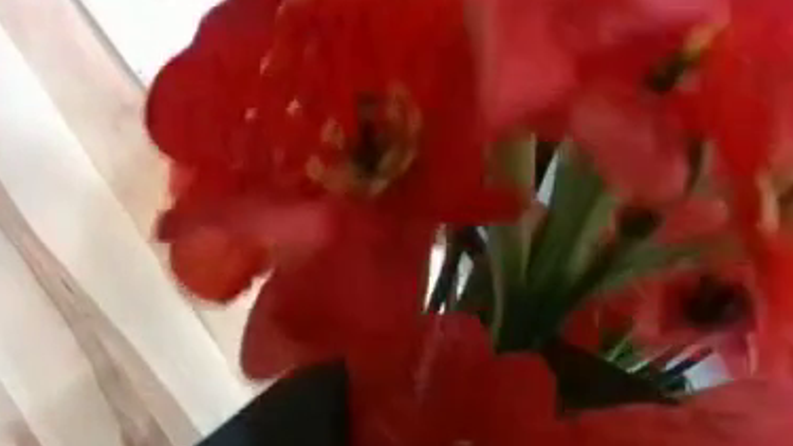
How far is the red blossoms @ [633, 146] from the end of the gripper fingers? Answer: 0.05 meters
